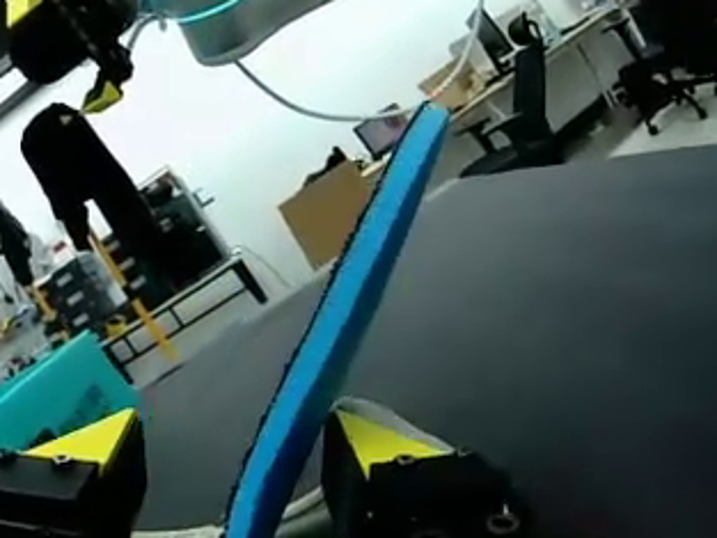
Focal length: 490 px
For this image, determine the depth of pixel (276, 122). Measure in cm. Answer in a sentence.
From the lens, pixel (276, 122) is about 305 centimetres away.
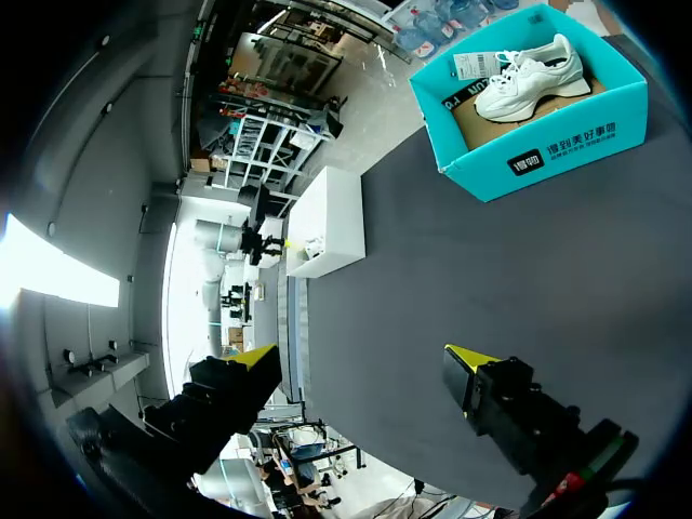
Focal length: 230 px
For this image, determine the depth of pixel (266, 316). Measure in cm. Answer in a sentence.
From the lens, pixel (266, 316) is about 185 centimetres away.
